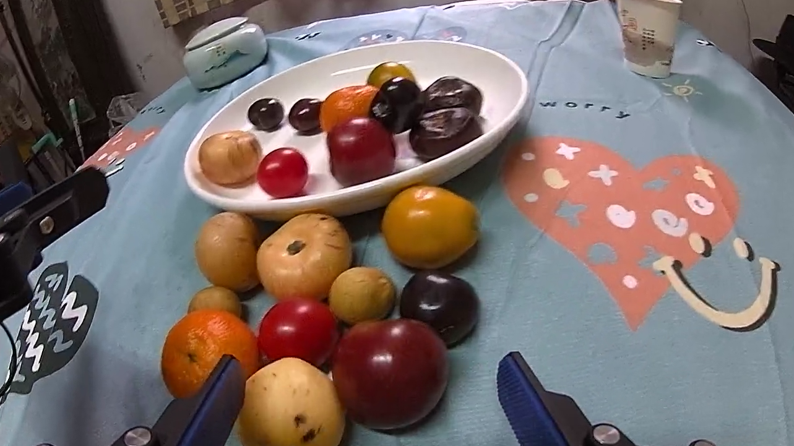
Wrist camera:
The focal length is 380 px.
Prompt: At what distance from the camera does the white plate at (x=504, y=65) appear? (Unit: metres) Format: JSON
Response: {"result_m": 0.253}

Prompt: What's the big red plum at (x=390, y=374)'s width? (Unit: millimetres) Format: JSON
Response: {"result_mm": 39}

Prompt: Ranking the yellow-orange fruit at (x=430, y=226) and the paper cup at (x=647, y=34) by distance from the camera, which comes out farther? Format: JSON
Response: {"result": "paper cup"}

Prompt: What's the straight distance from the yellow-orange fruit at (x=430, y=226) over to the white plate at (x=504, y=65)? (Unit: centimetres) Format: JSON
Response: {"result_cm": 18.0}

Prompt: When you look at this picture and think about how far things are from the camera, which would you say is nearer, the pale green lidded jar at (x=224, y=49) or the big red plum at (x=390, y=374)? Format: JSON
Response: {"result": "big red plum"}

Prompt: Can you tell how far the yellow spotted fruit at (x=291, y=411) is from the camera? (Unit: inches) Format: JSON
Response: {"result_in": 4.4}

